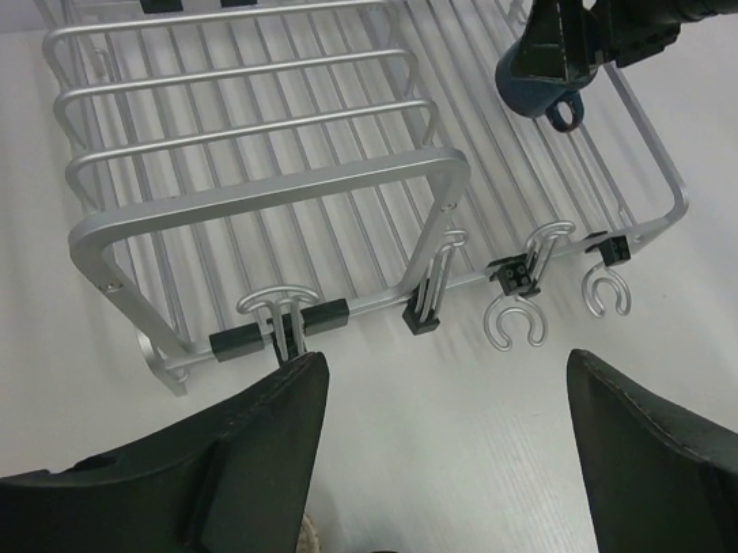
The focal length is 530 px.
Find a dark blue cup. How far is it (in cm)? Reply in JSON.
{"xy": [533, 98], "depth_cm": 45.3}
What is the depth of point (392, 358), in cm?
42.7
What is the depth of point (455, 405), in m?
0.426
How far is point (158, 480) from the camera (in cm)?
6.5
